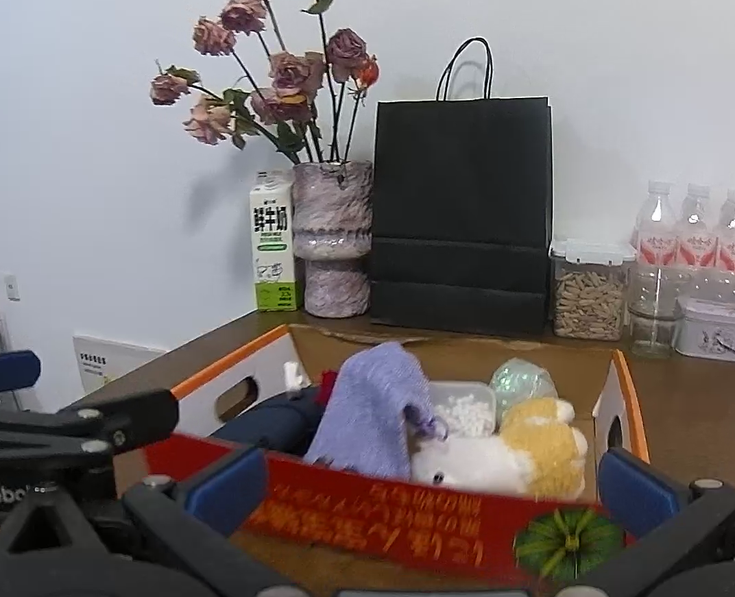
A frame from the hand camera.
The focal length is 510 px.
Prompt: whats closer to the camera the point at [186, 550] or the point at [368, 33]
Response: the point at [186, 550]

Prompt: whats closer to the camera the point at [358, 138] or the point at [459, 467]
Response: the point at [459, 467]

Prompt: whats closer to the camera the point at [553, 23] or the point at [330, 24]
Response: the point at [553, 23]

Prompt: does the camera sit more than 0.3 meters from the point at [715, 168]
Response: yes

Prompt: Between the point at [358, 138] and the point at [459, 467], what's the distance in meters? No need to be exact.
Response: approx. 0.64 meters

